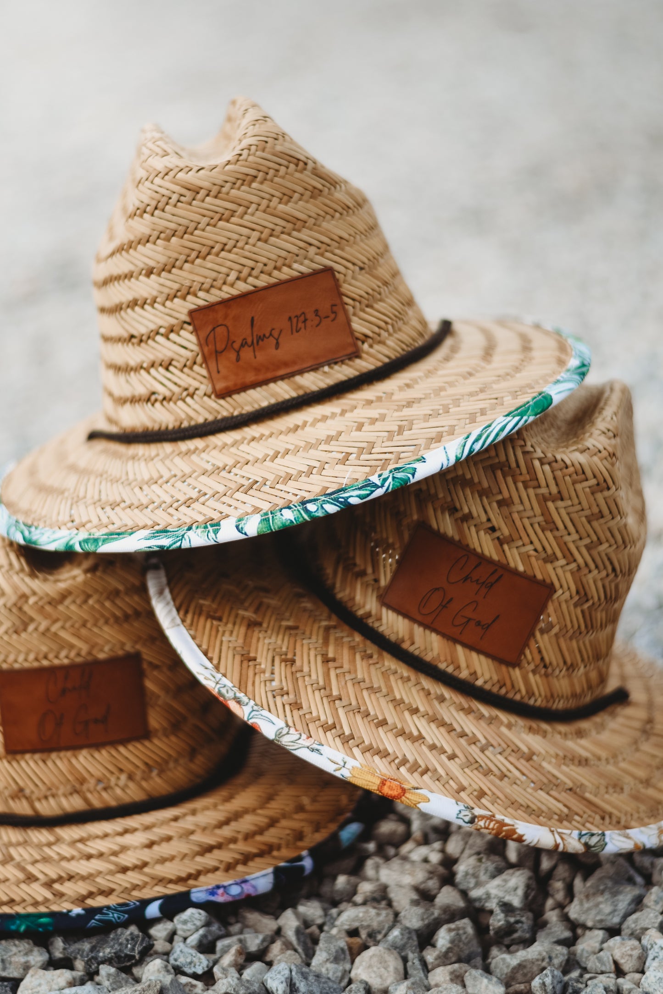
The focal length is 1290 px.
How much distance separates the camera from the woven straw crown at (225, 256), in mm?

Depth: 647 mm.

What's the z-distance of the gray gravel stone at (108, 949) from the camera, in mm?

634 mm or so.

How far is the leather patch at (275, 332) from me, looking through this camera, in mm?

Looks like 652 mm.

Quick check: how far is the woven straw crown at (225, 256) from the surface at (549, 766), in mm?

~299 mm

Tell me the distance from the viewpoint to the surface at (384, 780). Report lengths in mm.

About 591 mm from the camera.

